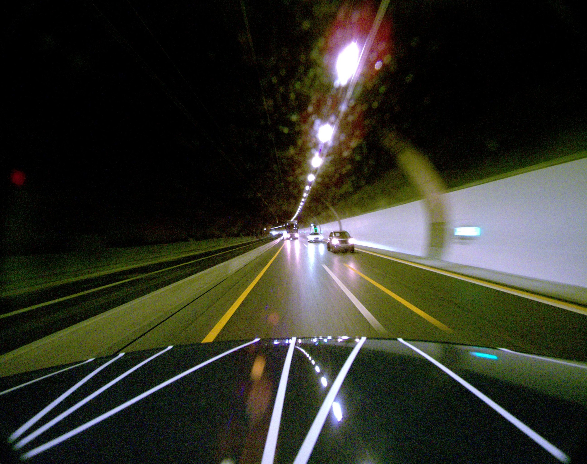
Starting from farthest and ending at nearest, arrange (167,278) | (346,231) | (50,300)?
(346,231) → (167,278) → (50,300)

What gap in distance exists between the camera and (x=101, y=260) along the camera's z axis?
10.3 meters

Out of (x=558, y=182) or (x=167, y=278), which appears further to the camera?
(x=167, y=278)

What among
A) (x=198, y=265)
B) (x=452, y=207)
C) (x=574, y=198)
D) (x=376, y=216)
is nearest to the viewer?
(x=574, y=198)

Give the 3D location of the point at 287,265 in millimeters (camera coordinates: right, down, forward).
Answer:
(-355, 1555, 10401)

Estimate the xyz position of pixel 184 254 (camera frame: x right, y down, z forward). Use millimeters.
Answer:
(-8910, 1633, 16710)

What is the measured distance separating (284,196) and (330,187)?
17442mm

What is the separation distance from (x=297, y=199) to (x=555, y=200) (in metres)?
36.0

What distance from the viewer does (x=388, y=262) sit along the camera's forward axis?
998 cm

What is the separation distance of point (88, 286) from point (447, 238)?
1435 centimetres

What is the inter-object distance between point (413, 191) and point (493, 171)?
436 cm

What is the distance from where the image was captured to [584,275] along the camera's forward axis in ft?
15.7

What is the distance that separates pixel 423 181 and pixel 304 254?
325 inches

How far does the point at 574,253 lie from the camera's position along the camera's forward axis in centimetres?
504

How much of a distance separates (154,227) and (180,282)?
31.5ft

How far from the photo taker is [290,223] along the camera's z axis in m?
44.1

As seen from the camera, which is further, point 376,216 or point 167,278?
point 376,216

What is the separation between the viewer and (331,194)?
2433 centimetres

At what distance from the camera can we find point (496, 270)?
6.83 m

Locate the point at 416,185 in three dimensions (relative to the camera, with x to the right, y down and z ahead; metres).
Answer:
(6.22, -2.50, 10.52)

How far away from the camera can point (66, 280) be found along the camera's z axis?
7.83m

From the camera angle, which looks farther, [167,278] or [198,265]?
[198,265]

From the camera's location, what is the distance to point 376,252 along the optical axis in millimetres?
13636
